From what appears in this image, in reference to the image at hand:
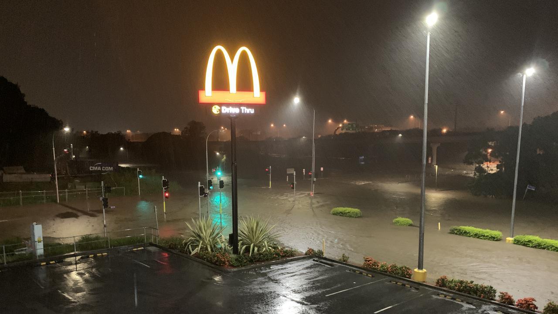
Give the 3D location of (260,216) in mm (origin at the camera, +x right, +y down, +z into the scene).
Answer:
(-1486, 4807, 28391)

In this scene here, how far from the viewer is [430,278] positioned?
48.6 ft

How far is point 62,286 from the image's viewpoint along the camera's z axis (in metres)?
11.9

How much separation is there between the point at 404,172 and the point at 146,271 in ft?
238

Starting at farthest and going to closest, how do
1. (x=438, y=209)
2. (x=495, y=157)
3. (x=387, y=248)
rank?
(x=495, y=157), (x=438, y=209), (x=387, y=248)

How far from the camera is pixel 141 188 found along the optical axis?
137 ft

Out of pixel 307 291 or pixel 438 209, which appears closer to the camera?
pixel 307 291

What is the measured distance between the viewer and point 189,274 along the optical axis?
43.3ft

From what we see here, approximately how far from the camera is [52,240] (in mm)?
20406

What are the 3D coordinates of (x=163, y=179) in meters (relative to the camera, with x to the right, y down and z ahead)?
(-8.42, 1.67, 25.77)

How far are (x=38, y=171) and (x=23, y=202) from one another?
34715 mm

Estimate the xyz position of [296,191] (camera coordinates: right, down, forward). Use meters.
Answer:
(2.19, 4.41, 45.03)

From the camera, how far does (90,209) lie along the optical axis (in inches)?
1219

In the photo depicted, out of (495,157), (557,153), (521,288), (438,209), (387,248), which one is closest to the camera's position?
(521,288)

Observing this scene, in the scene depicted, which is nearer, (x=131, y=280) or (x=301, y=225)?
(x=131, y=280)

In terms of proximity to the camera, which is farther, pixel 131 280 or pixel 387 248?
pixel 387 248

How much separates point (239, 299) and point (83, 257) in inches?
340

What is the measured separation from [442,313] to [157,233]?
44.8 ft

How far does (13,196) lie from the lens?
35.9 metres

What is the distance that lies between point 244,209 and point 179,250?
16.1m

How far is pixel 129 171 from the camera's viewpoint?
52.1 metres

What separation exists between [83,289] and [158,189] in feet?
105

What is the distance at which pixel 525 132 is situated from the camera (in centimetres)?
4478
